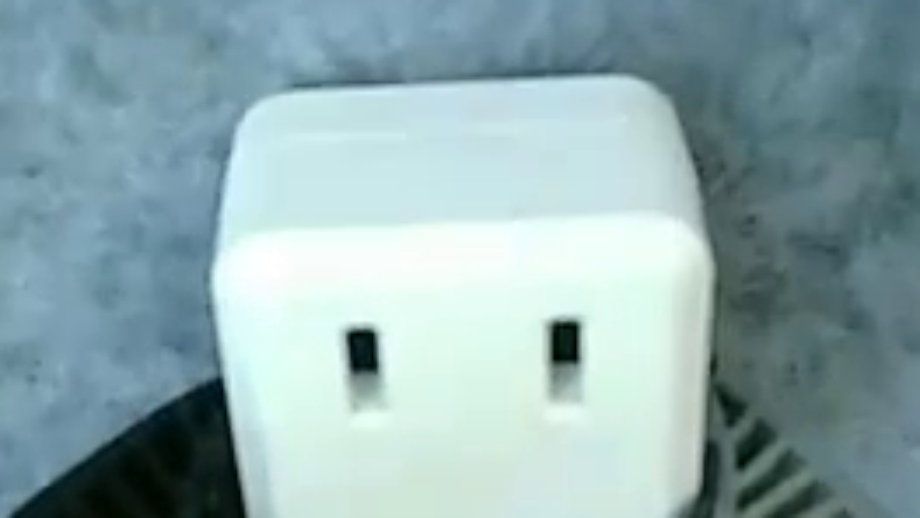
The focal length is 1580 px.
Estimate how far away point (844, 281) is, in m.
0.12
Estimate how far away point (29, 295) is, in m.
0.11
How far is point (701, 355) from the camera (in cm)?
10.1
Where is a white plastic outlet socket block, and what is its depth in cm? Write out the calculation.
Position in the image: (466, 292)
Edge pixels: (236, 437), (704, 413)
Span in pixels = √((704 − 236)² + (437 − 413)²) = 469 px
Real span ≈ 3.1 cm
Depth = focal length × real span ÷ span in pixels = 1580 × 3.1 ÷ 469 = 10.4 cm
